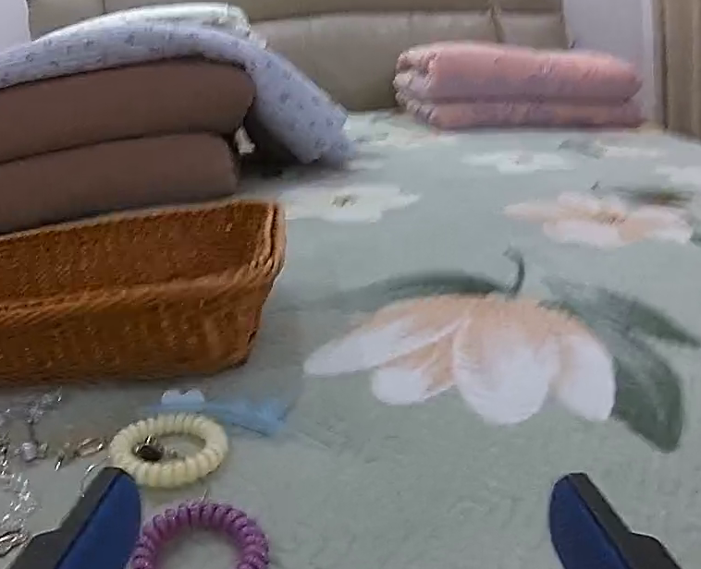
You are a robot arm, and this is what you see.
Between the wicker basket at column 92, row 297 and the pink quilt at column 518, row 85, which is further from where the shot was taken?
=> the pink quilt
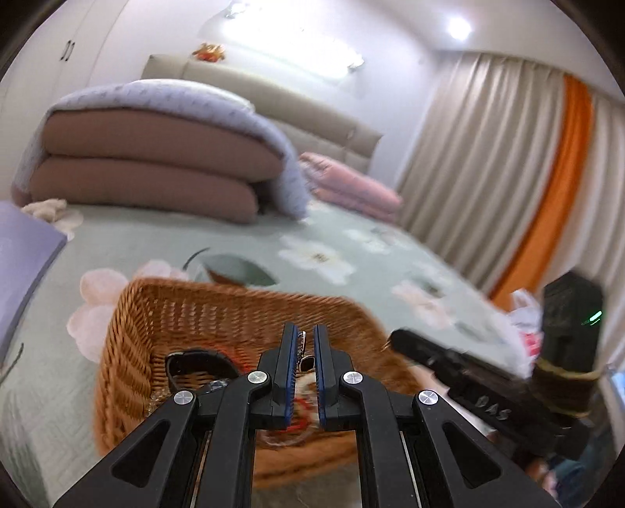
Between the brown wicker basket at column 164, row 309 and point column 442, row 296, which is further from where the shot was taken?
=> point column 442, row 296
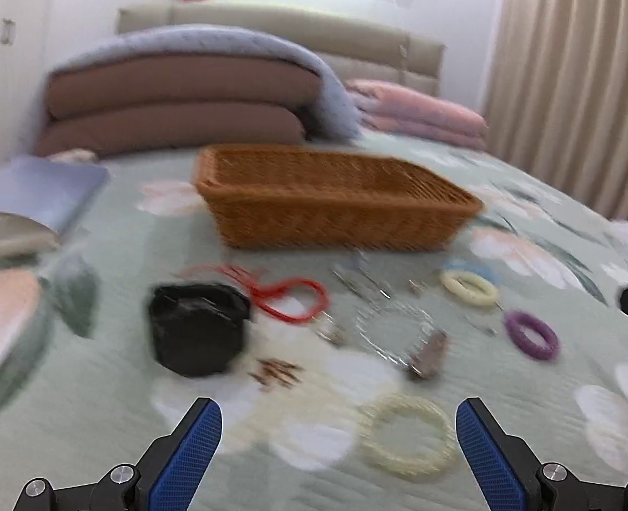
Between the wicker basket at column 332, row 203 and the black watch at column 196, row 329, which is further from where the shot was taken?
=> the wicker basket
